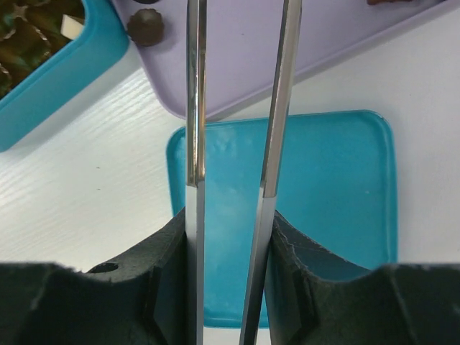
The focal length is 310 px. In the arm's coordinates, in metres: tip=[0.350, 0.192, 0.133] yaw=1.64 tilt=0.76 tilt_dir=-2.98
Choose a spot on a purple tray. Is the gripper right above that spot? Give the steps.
Purple tray: at (343, 24)
Spot straight below the gripper: (242, 175)
Gap right in the image ≈ 0.079 m
Gap up in the image ≈ 0.120 m
Image right, in the arm's axes = (cos(yaw), sin(yaw)) = (cos(1.64), sin(1.64)) = (-0.069, 0.998)
Image up, in the arm's axes = (-sin(yaw), cos(yaw)) = (-0.998, -0.069)
Move = gap right · image right + gap up · image up = 0.079 · (-0.069, 0.998) + 0.120 · (-0.998, -0.069) = (-0.125, 0.071) m
New position = tip + move = (0.350, 0.192) + (-0.125, 0.071) = (0.225, 0.263) m
Length of the move = √((-0.125)² + 0.071²) = 0.144 m
Lined up (within 0.02 m)? 0.144 ≥ 0.02, so no
